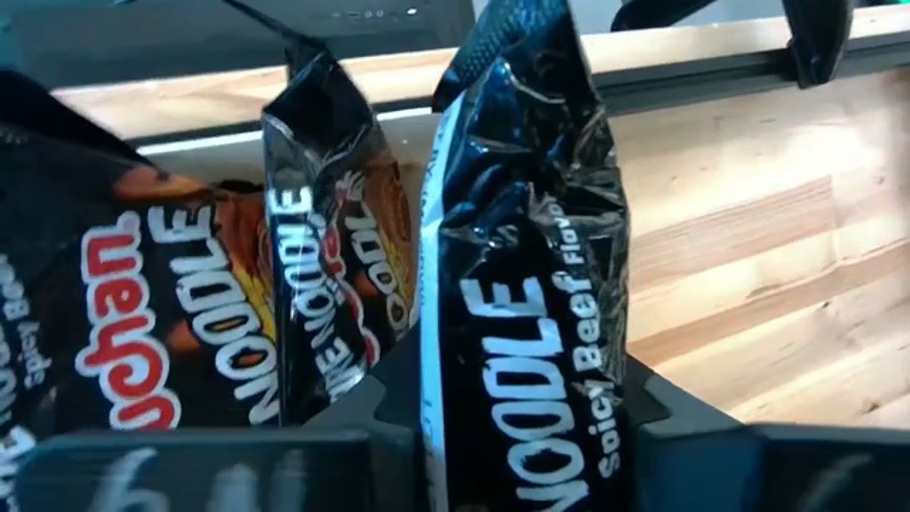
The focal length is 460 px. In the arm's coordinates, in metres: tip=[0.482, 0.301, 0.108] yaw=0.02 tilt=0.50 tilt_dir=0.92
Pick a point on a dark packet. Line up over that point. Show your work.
Dark packet: pixel (526, 285)
Spot straight below the gripper: (404, 308)
Offset right in the image ~ -0.017 m (measured parallel to the ground, though from here the point appears right of the landing spot)
Offset up in the image ~ 0.014 m
Image right, in the arm's axes = (cos(yaw), sin(yaw)) = (cos(0.02), sin(0.02)) = (1.000, 0.020)
Image up, in the arm's axes = (-sin(yaw), cos(yaw)) = (-0.020, 1.000)
Move = offset right * image right + offset up * image up = -0.017 * (1.000, 0.020) + 0.014 * (-0.020, 1.000) = (-0.017, 0.014) m
Goal = tip + move = (0.482, 0.301) + (-0.017, 0.014) = (0.465, 0.315) m
Distance to move = sqrt((-0.017)**2 + 0.014**2) = 0.022 m
Lined up before the move (within 0.02 m)? 0.022 >= 0.02, so no
